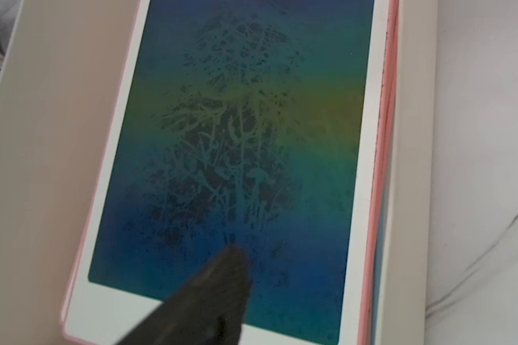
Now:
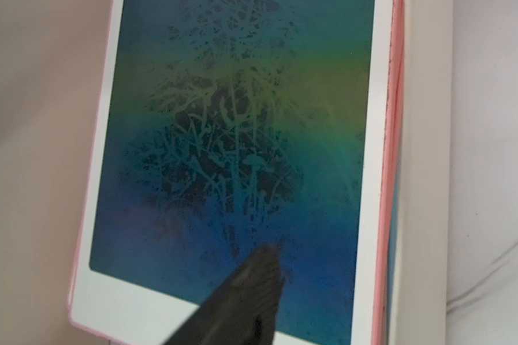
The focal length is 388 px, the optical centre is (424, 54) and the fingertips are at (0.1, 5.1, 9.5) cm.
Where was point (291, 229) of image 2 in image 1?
[288, 235]
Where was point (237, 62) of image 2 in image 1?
[246, 86]
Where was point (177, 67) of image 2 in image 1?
[190, 90]
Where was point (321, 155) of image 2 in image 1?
[319, 167]
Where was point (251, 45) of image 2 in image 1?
[260, 71]
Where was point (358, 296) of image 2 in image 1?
[347, 295]
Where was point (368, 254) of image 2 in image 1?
[358, 255]
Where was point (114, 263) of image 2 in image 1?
[113, 274]
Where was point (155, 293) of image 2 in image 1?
[151, 300]
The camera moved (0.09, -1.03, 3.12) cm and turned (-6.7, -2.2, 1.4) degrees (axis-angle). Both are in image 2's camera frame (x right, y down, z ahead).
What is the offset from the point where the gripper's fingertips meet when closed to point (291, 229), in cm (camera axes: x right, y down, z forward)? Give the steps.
Match in image 1: (288, 235)
Lens distortion: small
Corrected for the turn = (288, 235) rotated by (6.7, 2.2, -1.4) degrees = (314, 183)
Parallax in y = 183 - 229 = -46 px
Pixels from centre = 183 - 54 = 129 px
Depth = (focal length * move down - pixels from centre * move ahead) / parallax = (388 * (-1.03) - 129 * 3.12) / (-46) = (-399.64 - 402.48) / (-46) = -802.12 / (-46) = 17.4 cm
Right of the camera ~ -6.0 cm
Down from the camera ~ 7.3 cm
Offset = (right, down, depth) - fingertips = (-6.0, 7.3, 17.4) - (0.1, 5.1, 9.5) = (-6.1, 2.2, 7.9) cm
If I closed now, would that point be between the fingertips? no
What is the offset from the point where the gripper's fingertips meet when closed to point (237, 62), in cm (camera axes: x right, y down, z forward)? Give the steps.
Match in image 1: (246, 86)
Lens distortion: small
Corrected for the turn = (246, 86) rotated by (6.7, 2.2, -1.4) degrees = (265, 44)
Parallax in x = 265 - 237 = 28 px
Pixels from centre = 265 - 424 = -159 px
Depth = (focal length * move right - pixels from centre * move ahead) / parallax = (388 * 0.09 - (-159) * 3.12) / 28 = (34.92 - (-496.08)) / 28 = 531 / 28 = 19.0 cm
Right of the camera = (x - centre x) * depth / focal length = (237 - 424) * 19.0 / 388 = -9.2 cm
Down from the camera = (y - centre y) * depth / focal length = (62 - 54) * 19.0 / 388 = 0.4 cm
Offset = (right, down, depth) - fingertips = (-9.2, 0.4, 19.0) - (0.1, 5.1, 9.5) = (-9.3, -4.7, 9.5) cm
If I closed now, would that point be between the fingertips? no
